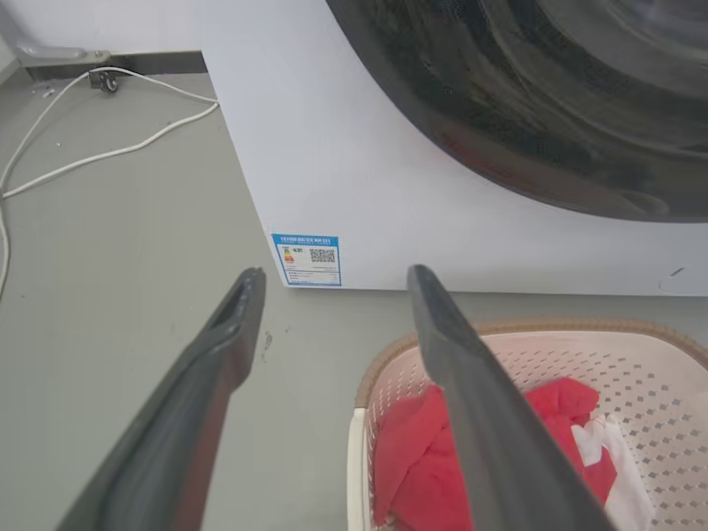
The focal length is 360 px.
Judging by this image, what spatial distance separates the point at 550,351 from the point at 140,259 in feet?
1.896

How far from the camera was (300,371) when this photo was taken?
0.457 metres

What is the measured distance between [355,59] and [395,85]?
39mm

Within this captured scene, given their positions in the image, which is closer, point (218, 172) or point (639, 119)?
point (639, 119)

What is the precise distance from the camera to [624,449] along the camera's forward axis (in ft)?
1.203

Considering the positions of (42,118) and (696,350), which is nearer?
(696,350)

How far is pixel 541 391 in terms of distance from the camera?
386mm

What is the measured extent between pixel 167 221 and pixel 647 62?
0.637 metres

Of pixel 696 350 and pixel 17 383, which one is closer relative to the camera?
pixel 696 350

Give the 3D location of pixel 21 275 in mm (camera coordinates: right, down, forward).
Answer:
(-541, 17, 560)

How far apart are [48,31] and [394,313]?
1027 millimetres

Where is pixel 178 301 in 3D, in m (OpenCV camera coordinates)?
(-0.257, 0.052, 0.522)

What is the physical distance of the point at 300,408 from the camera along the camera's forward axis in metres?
0.433

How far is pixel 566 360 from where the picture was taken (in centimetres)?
36.2

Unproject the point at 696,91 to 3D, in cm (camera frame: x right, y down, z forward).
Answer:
(19.5, -9.9, 19.7)

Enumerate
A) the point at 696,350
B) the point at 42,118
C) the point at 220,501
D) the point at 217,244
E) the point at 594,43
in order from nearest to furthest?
the point at 594,43, the point at 696,350, the point at 220,501, the point at 217,244, the point at 42,118

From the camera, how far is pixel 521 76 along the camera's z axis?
19.0 cm

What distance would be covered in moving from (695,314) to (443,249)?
1.233 feet

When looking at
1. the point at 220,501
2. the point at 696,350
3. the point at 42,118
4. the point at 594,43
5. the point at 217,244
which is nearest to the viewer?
the point at 594,43

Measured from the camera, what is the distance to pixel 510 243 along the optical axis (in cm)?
37.2

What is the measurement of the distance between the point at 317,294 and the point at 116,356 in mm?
283

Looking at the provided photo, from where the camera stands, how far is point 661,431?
1.100ft

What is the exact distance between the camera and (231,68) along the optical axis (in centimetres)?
22.1
